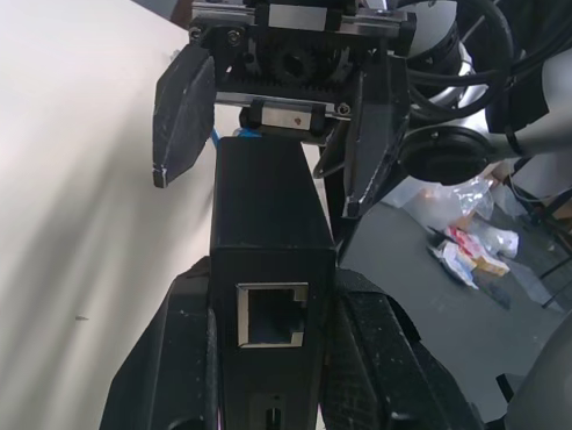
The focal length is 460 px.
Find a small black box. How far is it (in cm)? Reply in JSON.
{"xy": [272, 241], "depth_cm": 7.8}
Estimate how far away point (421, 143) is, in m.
0.344
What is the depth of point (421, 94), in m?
0.306
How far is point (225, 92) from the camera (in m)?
0.175
